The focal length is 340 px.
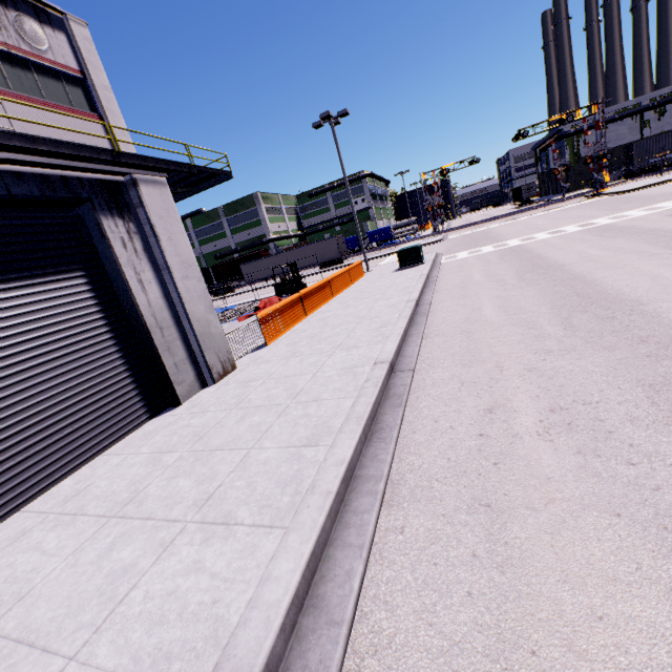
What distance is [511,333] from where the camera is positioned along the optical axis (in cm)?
679

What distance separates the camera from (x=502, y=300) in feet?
29.8

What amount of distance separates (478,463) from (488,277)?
10.2 metres

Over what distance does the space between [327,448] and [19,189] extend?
621cm

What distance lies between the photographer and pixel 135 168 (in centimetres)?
1452

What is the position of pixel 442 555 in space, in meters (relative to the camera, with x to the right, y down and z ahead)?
(0.88, 1.81, 2.76)

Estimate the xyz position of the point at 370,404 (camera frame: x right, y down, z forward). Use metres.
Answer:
(0.50, 1.01, 4.95)

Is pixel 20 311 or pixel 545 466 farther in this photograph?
pixel 20 311

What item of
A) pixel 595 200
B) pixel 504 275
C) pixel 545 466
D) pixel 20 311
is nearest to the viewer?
pixel 545 466

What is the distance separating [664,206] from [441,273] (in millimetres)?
11890

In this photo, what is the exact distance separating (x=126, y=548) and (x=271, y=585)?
6.29ft

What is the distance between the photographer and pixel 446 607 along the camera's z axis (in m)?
2.39

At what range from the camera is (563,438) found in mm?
3643

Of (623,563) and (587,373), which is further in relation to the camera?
(587,373)

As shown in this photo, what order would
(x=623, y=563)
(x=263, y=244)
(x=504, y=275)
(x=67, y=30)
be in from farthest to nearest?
(x=263, y=244) > (x=67, y=30) > (x=504, y=275) > (x=623, y=563)

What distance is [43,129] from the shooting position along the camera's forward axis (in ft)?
43.4

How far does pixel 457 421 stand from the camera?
14.6 ft

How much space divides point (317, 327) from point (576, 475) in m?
8.61

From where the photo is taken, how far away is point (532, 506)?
2963 millimetres

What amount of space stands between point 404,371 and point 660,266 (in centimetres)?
730

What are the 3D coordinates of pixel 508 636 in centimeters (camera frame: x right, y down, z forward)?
(110, 191, 214)

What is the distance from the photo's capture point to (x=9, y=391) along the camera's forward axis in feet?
16.4

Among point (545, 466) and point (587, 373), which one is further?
point (587, 373)
